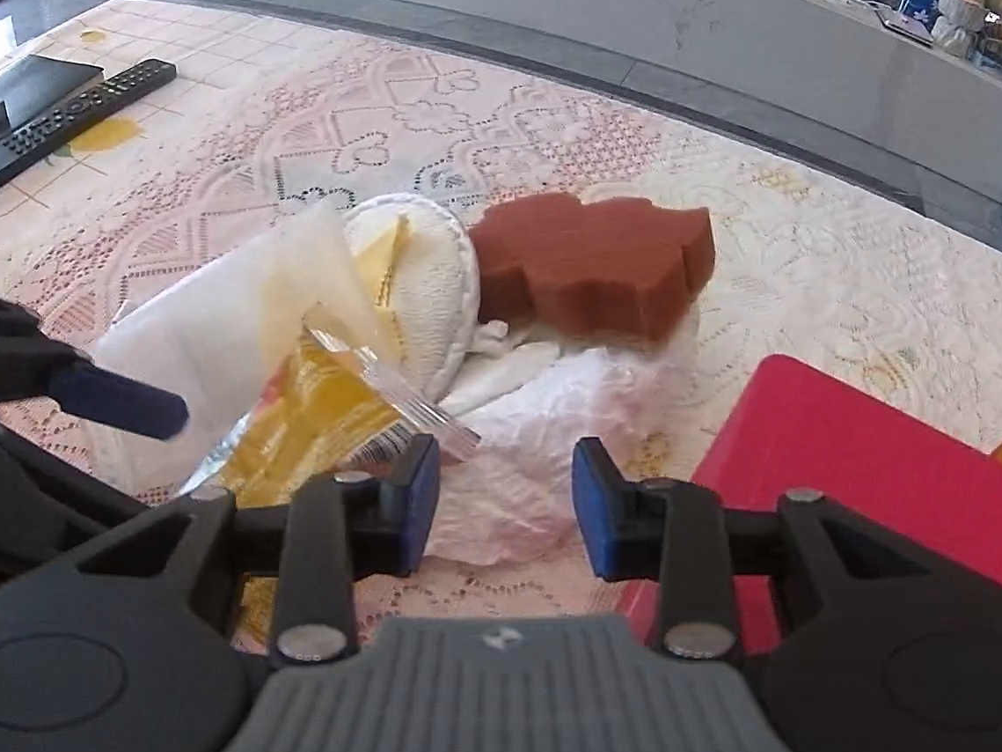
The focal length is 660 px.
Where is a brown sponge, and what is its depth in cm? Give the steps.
Location: (618, 263)
Edge pixels: (478, 258), (711, 274)
Apparent size = √((711 − 478)² + (274 − 258)²) = 234 px
Actual size ≈ 9.9 cm
Depth = focal length × actual size ÷ apparent size = 660 × 9.9 ÷ 234 = 27.9 cm
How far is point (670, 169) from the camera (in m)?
0.46
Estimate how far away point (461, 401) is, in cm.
26.0
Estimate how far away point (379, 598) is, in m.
0.23
